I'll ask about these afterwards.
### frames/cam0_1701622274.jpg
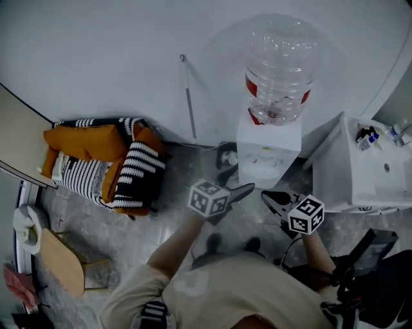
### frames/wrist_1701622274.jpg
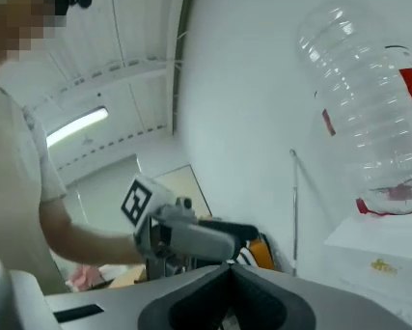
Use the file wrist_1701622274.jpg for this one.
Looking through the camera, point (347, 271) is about 16.9 cm away.
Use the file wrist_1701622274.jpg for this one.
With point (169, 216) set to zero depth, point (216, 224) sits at 3.3 cm.
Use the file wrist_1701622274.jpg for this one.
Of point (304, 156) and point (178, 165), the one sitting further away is point (178, 165).
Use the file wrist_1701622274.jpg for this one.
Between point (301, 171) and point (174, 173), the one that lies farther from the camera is point (174, 173).
